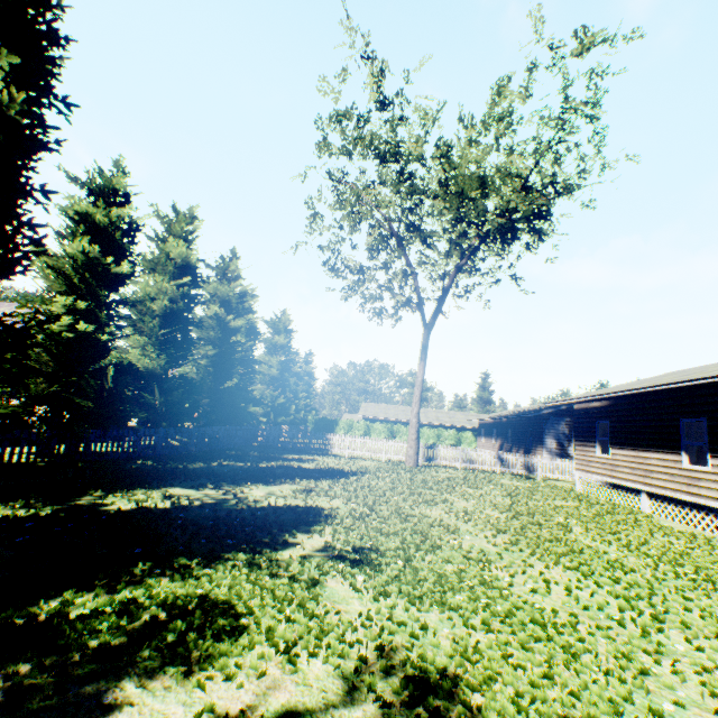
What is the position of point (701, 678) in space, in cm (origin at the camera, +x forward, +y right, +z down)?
(367, 350, 326)

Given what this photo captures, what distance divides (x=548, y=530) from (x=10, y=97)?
16.8 meters

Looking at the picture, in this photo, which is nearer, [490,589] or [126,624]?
[126,624]

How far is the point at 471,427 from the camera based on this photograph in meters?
51.4

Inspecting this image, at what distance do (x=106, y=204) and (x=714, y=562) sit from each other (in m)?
20.5

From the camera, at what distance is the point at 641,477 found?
1372 centimetres

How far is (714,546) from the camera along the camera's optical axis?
8.94 m

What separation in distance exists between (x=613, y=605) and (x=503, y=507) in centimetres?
601

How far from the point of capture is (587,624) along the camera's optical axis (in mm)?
4543

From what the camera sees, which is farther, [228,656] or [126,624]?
[126,624]

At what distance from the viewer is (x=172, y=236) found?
18359mm

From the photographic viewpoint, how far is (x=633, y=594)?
568 centimetres

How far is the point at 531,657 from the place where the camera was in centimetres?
360

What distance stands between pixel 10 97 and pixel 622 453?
22.7 m

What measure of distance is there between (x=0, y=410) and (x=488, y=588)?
550 inches

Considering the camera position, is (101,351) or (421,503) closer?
(421,503)

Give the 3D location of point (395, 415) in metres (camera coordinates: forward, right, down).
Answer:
(52.53, 5.34, 8.29)

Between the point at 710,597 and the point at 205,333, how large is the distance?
22392mm

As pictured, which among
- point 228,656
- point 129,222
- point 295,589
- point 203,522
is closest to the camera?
point 228,656

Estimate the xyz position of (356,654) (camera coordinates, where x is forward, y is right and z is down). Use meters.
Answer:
(3.46, -0.03, 2.85)

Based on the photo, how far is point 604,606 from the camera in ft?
16.6

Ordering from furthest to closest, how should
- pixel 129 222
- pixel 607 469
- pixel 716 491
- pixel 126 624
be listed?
pixel 607 469 → pixel 129 222 → pixel 716 491 → pixel 126 624

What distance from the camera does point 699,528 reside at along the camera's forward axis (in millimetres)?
11141
